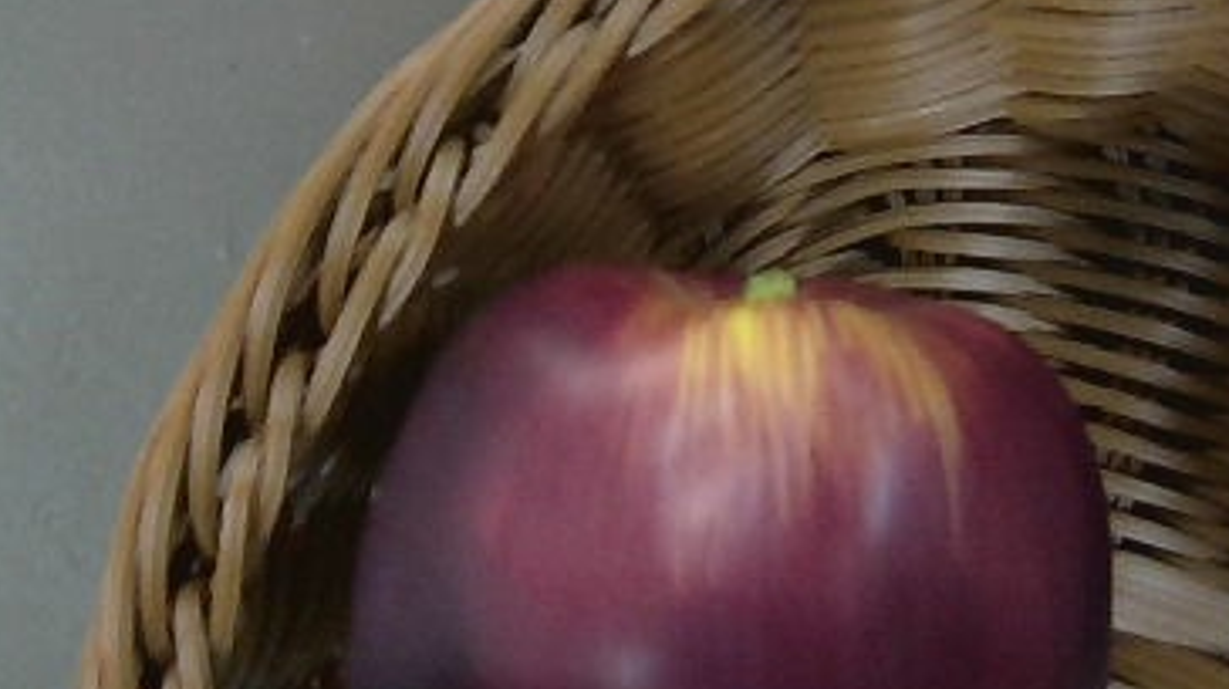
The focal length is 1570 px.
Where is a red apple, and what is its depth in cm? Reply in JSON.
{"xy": [730, 592], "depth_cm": 14.0}
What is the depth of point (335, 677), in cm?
18.8
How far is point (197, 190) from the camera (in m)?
0.227
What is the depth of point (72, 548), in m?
0.229
